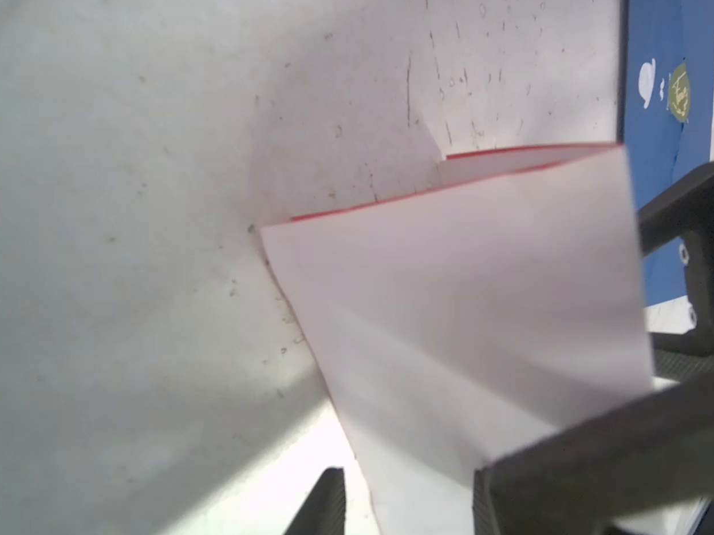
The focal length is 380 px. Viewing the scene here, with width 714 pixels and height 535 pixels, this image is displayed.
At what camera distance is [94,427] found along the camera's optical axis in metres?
0.10

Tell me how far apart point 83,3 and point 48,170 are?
0.03 metres

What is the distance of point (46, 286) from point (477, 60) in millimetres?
138

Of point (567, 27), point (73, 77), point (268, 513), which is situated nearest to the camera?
point (73, 77)

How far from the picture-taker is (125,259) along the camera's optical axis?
9.7 cm

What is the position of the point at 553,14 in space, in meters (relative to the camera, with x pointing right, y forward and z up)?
(0.082, 0.150, 0.098)

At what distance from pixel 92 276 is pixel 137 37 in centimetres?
5.0

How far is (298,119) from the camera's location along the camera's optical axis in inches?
4.32

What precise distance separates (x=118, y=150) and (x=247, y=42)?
0.128 ft

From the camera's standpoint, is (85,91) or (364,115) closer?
(85,91)

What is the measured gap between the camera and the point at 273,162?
0.11m

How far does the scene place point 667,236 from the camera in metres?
0.10

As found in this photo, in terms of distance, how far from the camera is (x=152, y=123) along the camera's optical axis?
9.6 cm

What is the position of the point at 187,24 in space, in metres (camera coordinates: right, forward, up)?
(-0.038, 0.097, 0.053)

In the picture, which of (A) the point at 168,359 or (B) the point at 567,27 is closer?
(A) the point at 168,359

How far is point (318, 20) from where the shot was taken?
0.11 metres

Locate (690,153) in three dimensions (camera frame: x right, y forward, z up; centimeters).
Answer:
(20.1, 20.5, 6.5)

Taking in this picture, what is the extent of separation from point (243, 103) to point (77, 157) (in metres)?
0.04

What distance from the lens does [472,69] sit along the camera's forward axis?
13.4 cm

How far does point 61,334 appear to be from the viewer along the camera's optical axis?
9.3cm

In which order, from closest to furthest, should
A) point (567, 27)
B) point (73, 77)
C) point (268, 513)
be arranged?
point (73, 77) → point (268, 513) → point (567, 27)

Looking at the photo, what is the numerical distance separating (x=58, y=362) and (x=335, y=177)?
75mm

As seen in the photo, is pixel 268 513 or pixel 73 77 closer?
pixel 73 77
